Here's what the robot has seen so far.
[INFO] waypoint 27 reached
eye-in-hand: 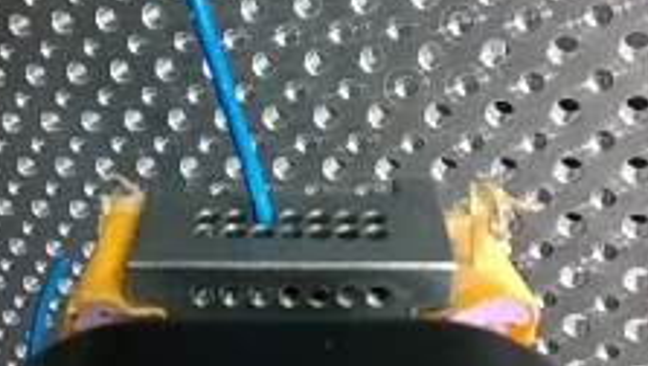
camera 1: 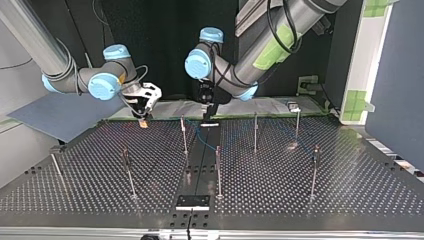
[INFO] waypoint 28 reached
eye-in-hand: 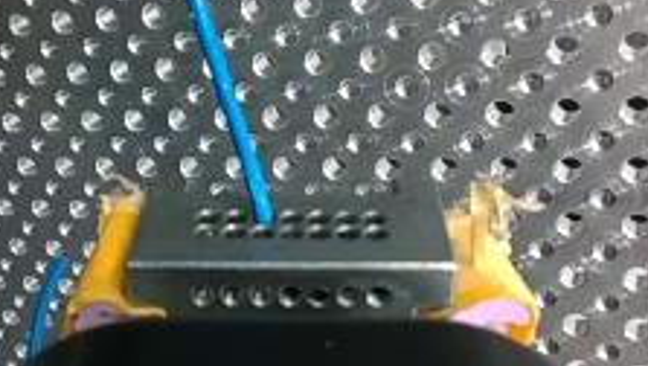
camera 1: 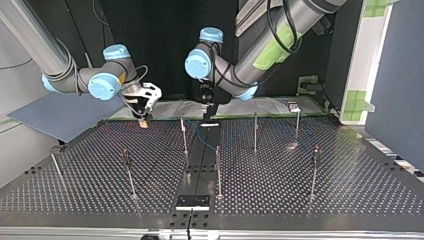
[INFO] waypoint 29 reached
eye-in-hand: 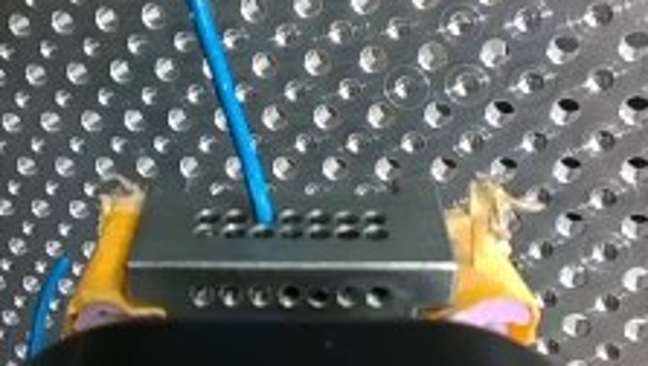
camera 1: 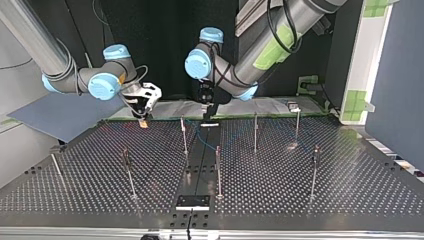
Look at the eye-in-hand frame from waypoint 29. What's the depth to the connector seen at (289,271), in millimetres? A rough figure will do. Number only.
123
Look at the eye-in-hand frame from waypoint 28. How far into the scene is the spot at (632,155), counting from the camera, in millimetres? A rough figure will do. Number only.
277
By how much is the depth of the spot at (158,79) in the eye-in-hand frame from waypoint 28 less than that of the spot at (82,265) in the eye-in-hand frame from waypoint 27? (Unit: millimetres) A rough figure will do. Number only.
56
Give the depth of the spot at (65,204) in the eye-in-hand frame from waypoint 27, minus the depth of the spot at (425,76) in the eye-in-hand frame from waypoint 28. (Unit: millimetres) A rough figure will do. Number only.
82
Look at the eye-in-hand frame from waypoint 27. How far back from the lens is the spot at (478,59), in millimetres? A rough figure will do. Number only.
279
